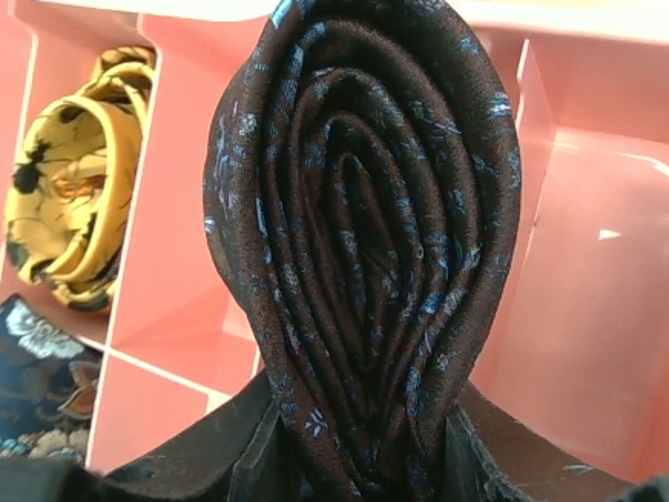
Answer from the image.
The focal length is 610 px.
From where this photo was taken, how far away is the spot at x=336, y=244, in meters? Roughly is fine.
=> 0.10
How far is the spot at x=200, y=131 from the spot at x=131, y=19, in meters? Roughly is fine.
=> 0.05
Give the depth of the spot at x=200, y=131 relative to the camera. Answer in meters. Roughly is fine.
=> 0.22
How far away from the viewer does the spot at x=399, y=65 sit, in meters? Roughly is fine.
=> 0.10
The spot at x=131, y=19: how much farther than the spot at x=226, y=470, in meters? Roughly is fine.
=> 0.15
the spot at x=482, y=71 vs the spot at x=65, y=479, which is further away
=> spot at x=482, y=71
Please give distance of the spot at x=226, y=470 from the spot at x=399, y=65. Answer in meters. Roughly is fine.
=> 0.07
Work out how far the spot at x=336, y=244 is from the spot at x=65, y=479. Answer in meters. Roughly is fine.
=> 0.07
